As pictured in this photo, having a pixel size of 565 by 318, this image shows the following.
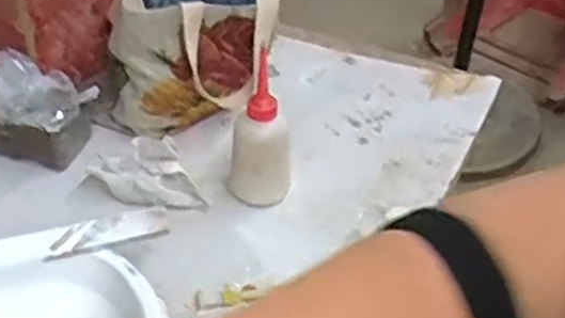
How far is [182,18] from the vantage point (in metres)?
0.806

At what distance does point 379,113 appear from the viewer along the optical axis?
0.932 metres

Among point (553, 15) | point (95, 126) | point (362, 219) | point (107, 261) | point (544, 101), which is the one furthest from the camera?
point (553, 15)

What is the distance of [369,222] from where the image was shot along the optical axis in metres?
0.795

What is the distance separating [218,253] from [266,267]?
0.049 m

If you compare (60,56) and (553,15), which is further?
(553,15)

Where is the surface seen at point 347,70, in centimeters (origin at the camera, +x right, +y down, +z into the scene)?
(8.1, -11.1, 99.7)

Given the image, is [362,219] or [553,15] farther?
[553,15]

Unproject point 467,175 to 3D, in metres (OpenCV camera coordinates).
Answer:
(0.398, 0.036, 1.734)

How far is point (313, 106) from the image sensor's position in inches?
36.85

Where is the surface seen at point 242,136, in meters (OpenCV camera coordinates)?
(-0.039, -0.023, 0.773)

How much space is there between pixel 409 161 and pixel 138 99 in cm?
30.2

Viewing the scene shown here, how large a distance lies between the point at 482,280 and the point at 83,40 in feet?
2.274

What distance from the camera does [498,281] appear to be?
0.997ft

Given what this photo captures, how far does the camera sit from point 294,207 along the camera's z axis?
2.684 ft

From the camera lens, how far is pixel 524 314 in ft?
1.000

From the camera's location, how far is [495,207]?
0.317 meters

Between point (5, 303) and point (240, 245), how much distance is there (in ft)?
0.754

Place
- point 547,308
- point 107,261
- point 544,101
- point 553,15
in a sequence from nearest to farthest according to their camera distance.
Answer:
point 547,308 < point 107,261 < point 544,101 < point 553,15

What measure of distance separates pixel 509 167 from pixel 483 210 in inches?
60.34

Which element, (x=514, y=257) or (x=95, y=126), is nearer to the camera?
(x=514, y=257)

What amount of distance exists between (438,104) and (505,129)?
3.072ft

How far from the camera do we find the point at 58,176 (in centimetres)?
84.0
